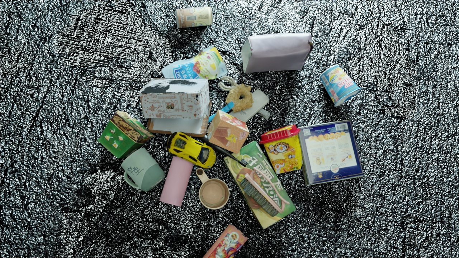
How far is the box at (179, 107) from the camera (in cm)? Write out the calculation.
Opposite edges: (141, 106), (211, 106)
Physical size parallel to the image plane ≈ 20.5 cm
Size in the image = 211 - 141 = 70 px
Focal length ≈ 330 px
Distance = focal length × physical size / size in the image = 330 × 20.5 / 70 = 96.6 cm
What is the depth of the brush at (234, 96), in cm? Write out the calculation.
Opposite edges: (186, 134), (251, 93)
Physical size parallel to the image plane ≈ 23.6 cm
Size in the image = √((251 - 186)² + (134 - 93)²) = 77 px
Distance = focal length × physical size / size in the image = 330 × 23.6 / 77 = 101.1 cm
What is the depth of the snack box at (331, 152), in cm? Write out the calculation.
Opposite edges: (302, 156), (357, 147)
Physical size parallel to the image plane ≈ 17.4 cm
Size in the image = √((357 - 302)² + (156 - 147)²) = 56 px
Distance = focal length × physical size / size in the image = 330 × 17.4 / 56 = 102.5 cm
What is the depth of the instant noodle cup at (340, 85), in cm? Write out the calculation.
Opposite edges: (327, 69), (349, 99)
Physical size parallel to the image plane ≈ 12.1 cm
Size in the image = √((349 - 327)² + (99 - 69)²) = 37 px
Distance = focal length × physical size / size in the image = 330 × 12.1 / 37 = 107.9 cm
